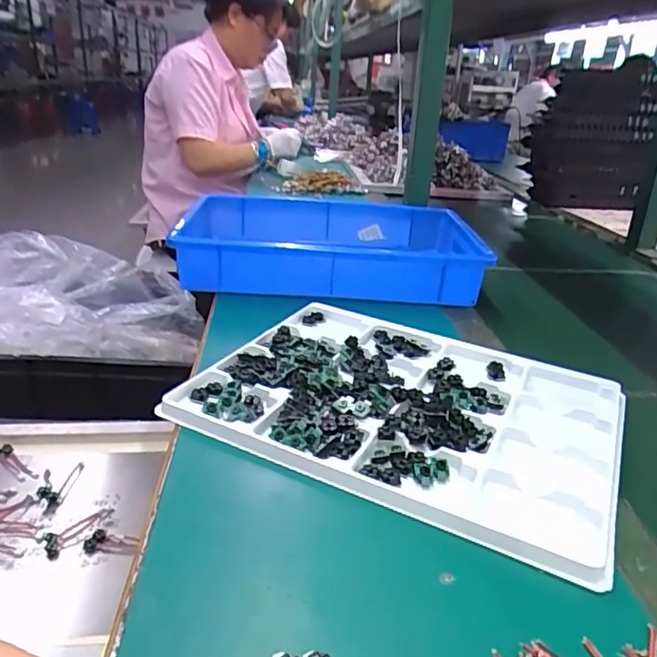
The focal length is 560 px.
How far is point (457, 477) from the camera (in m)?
0.516
